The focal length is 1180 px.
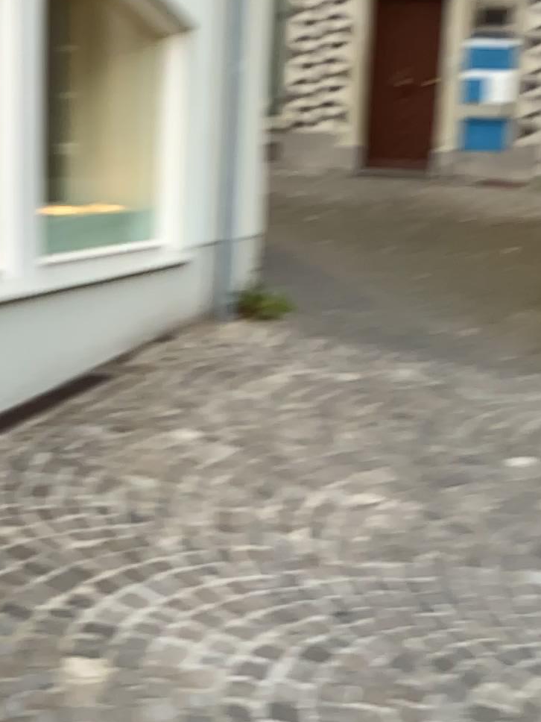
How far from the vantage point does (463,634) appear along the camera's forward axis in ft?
10.6

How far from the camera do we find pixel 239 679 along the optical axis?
9.36 feet

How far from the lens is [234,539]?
369 centimetres

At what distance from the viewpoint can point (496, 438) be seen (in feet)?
16.0

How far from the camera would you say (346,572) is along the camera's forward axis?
3535 millimetres

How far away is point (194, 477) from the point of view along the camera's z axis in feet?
13.6

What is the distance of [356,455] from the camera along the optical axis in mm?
4546

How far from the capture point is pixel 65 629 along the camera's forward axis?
3.00 m

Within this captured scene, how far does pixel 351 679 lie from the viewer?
292 cm
